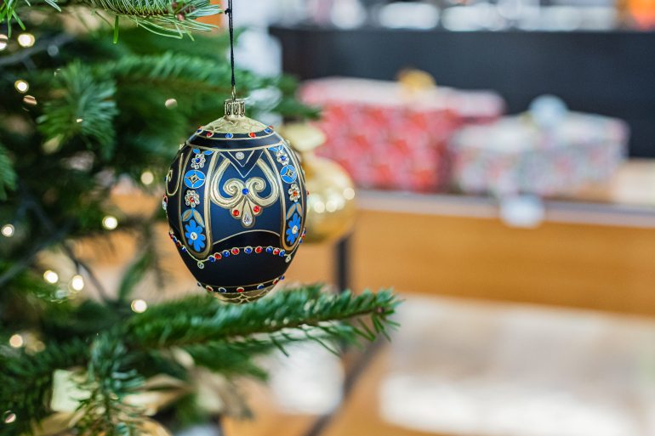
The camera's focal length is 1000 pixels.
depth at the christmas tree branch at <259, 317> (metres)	0.549
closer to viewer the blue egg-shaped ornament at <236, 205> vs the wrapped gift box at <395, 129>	blue egg-shaped ornament
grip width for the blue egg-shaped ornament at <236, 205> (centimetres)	7.0
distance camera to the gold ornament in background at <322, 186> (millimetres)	758
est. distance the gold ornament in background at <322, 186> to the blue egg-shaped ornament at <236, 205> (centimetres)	26.6
